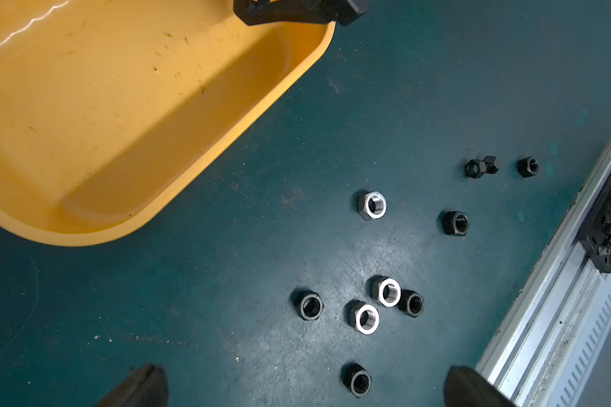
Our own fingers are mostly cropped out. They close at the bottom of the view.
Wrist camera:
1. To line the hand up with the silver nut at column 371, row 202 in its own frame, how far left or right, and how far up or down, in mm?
63 mm right / 31 mm down.
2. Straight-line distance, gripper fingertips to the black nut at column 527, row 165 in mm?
384 mm.
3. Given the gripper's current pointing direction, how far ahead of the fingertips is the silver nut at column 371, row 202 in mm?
198 mm.
